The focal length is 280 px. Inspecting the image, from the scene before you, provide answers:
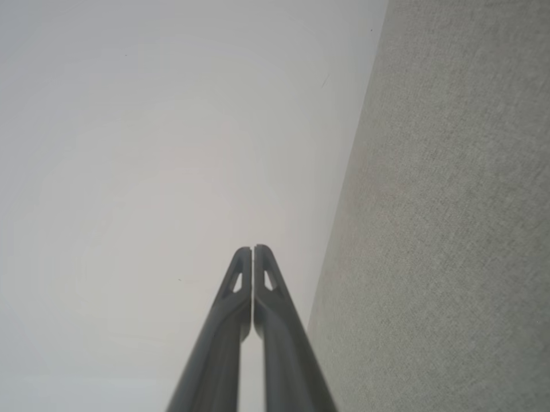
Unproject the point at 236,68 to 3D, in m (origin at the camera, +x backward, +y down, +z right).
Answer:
(-0.449, -0.222, -0.062)

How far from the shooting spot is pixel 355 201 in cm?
36.8

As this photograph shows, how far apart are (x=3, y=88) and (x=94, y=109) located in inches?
5.73

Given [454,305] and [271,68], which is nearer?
[454,305]

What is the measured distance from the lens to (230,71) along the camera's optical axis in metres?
0.449

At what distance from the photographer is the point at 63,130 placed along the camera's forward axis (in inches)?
17.33

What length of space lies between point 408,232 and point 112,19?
49.1 cm

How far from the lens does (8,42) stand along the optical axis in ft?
1.240

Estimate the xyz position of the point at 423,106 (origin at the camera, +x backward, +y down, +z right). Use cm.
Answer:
(-23.2, -7.9, 11.6)

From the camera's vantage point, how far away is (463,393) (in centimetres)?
18.1

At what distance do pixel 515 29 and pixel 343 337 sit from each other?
356 mm

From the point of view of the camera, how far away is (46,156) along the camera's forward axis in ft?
1.482

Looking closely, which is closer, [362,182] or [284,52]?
[362,182]

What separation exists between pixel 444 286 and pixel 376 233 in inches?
4.14

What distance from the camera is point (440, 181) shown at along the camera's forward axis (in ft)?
0.674

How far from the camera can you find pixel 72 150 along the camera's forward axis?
45.5 cm

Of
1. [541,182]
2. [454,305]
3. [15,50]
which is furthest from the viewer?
[15,50]

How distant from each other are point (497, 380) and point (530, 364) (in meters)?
0.025

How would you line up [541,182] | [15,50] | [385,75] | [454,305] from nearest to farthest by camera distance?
[541,182] → [454,305] → [385,75] → [15,50]

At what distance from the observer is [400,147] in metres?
0.263

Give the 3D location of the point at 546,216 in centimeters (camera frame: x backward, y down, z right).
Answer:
(-13.6, 0.5, 12.4)

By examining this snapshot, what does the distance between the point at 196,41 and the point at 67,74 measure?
211 millimetres

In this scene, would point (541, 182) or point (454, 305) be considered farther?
point (454, 305)
